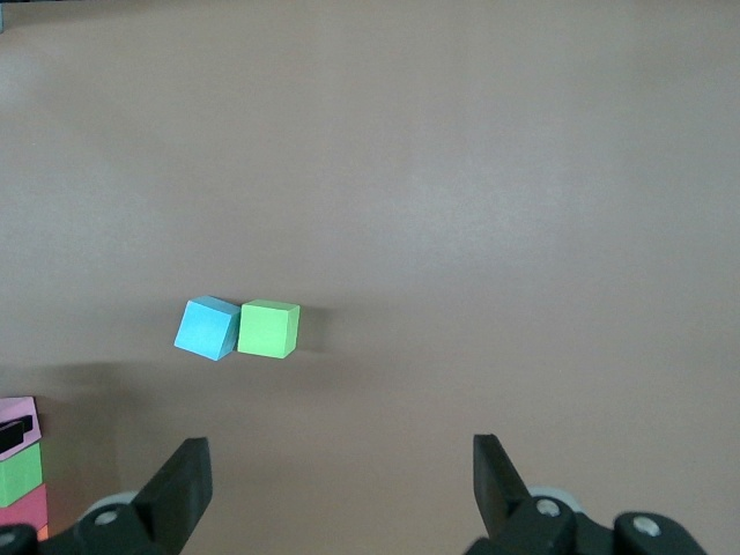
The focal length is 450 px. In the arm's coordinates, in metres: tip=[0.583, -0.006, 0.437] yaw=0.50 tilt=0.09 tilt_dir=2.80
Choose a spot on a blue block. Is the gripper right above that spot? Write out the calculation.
Blue block: at (209, 326)
Spot straight below the gripper: (381, 307)
Gap right in the picture ≈ -0.211 m
Gap up in the picture ≈ -0.015 m
Picture right, in the arm's axes = (cos(yaw), sin(yaw)) = (cos(0.50), sin(0.50)) = (0.878, 0.479)
Picture up, in the arm's axes = (-sin(yaw), cos(yaw)) = (-0.479, 0.878)
Move = gap right × picture right + gap up × picture up = -0.211 × (0.878, 0.479) + (-0.015) × (-0.479, 0.878) = (-0.178, -0.114) m
Goal = tip + move = (0.583, -0.006) + (-0.178, -0.114) = (0.405, -0.120) m
Length of the move = √((-0.178)² + (-0.114)²) = 0.211 m
Lined up (within 0.02 m)? 0.211 ≥ 0.02, so no
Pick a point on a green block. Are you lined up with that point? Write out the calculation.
Green block: at (268, 326)
Spot straight below the gripper: (381, 307)
Gap right in the picture ≈ -0.136 m
Gap up in the picture ≈ -0.016 m
Picture right, in the arm's axes = (cos(yaw), sin(yaw)) = (cos(0.50), sin(0.50)) = (0.878, 0.479)
Picture up, in the arm's axes = (-sin(yaw), cos(yaw)) = (-0.479, 0.878)
Move = gap right × picture right + gap up × picture up = -0.136 × (0.878, 0.479) + (-0.016) × (-0.479, 0.878) = (-0.112, -0.079) m
Goal = tip + move = (0.583, -0.006) + (-0.112, -0.079) = (0.471, -0.085) m
Length of the move = √((-0.112)² + (-0.079)²) = 0.137 m
Lined up (within 0.02 m)? 0.137 ≥ 0.02, so no
